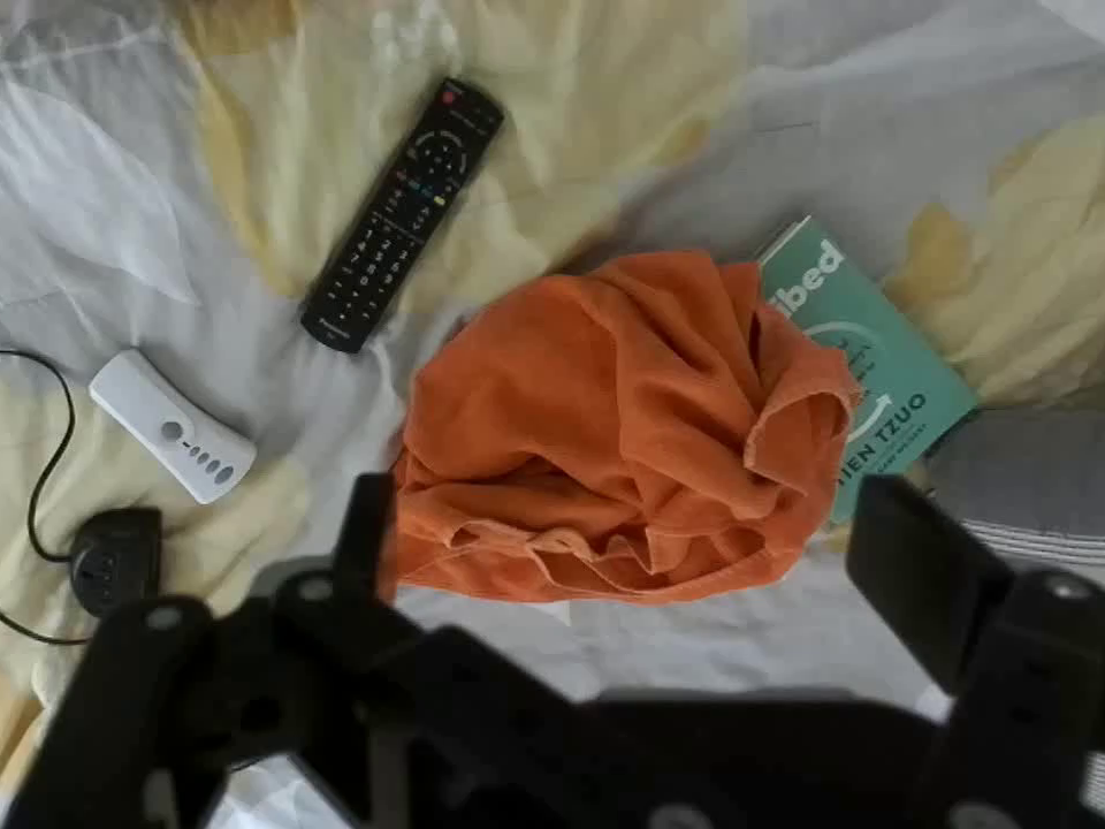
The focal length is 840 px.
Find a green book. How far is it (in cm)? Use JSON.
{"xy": [817, 289], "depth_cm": 66.2}
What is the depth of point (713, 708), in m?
0.096
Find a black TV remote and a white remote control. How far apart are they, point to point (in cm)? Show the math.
Black TV remote: pixel (429, 170), depth ≈ 60.1 cm
White remote control: pixel (193, 445), depth ≈ 64.2 cm
Gap across the image ≈ 26.7 cm
Depth gap = 64.2 - 60.1 = 4.1 cm
Distance = √(gap across the image² + depth gap²) = √(26.7² + 4.1²) = 27.0 cm
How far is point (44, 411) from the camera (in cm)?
65.2
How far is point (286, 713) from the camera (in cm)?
11.5
